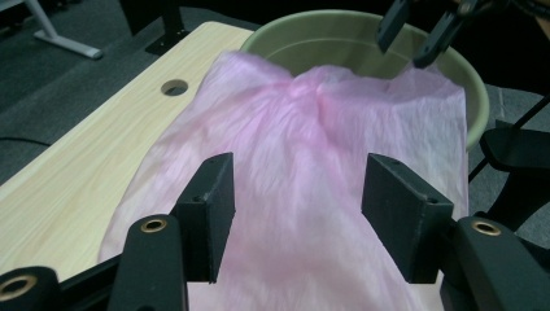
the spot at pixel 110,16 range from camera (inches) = 79
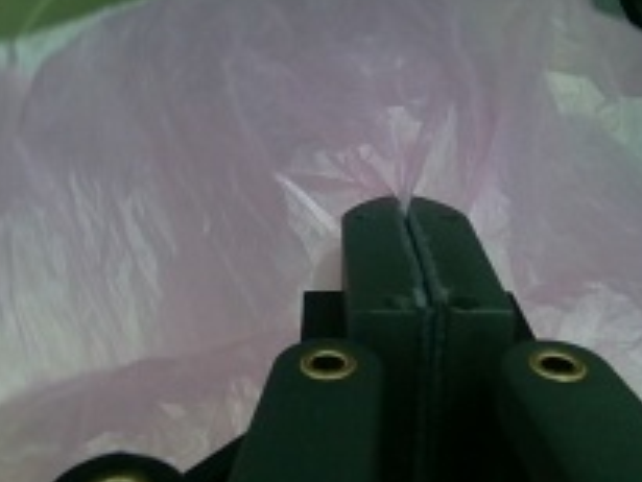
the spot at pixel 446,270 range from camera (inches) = 3
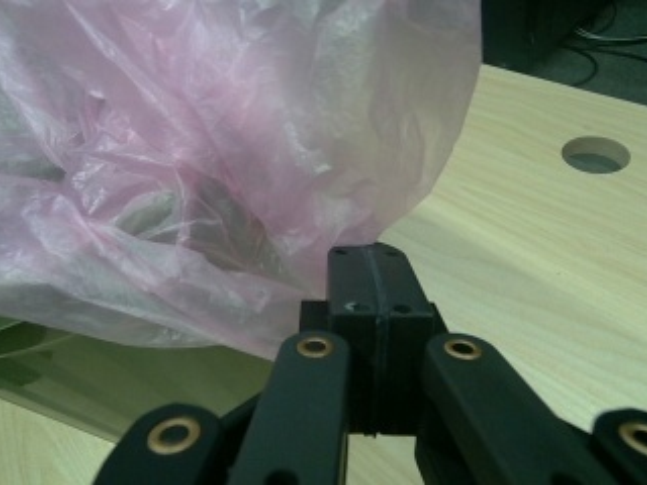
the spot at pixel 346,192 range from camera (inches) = 5
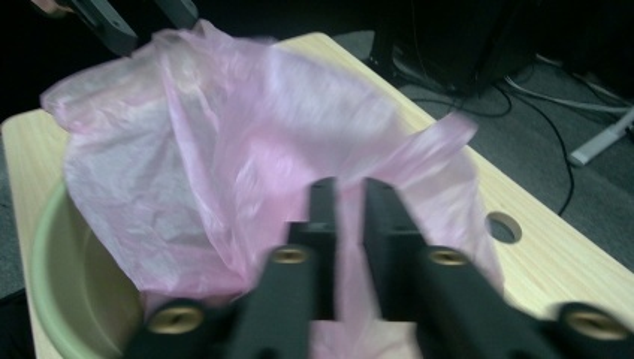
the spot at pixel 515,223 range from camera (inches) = 17
